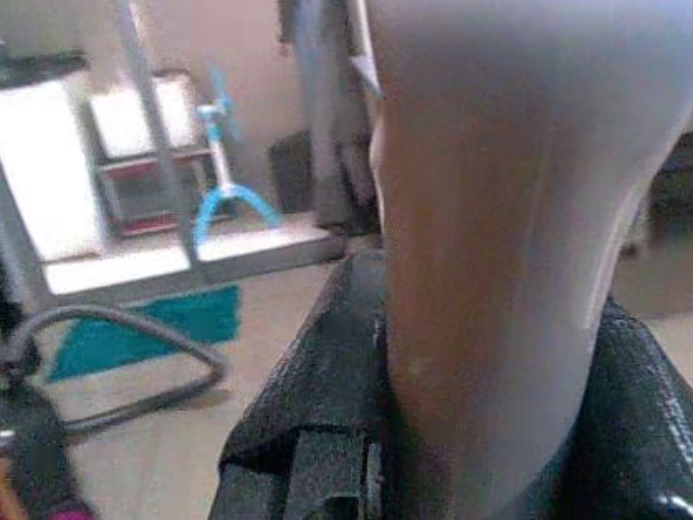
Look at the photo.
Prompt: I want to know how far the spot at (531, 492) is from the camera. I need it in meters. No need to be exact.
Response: roughly 0.07 meters

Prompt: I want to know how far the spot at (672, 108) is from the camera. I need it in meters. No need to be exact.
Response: roughly 0.06 meters

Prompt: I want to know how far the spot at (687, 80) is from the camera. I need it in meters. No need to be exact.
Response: roughly 0.06 meters

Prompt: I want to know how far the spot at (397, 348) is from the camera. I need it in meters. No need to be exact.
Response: roughly 0.06 meters

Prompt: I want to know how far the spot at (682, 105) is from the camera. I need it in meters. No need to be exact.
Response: roughly 0.06 meters

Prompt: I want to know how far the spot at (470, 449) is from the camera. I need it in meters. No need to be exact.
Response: roughly 0.06 meters

